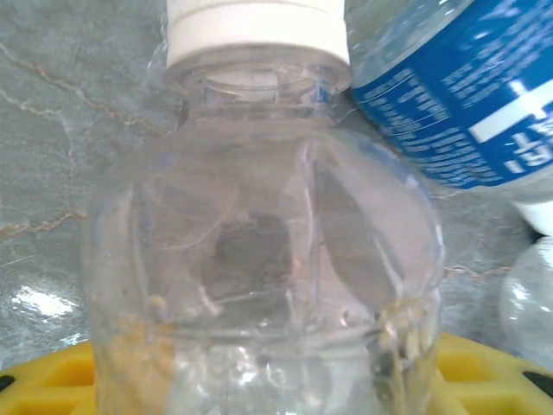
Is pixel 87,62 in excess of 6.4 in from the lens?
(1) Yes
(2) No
(2)
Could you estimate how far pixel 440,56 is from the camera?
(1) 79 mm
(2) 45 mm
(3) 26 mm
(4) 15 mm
(1)
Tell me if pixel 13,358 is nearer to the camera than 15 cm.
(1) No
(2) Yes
(2)
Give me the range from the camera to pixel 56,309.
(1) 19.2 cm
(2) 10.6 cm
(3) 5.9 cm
(2)
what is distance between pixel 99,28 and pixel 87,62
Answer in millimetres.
11 mm.
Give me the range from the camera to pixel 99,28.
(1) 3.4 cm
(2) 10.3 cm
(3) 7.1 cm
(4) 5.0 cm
(2)
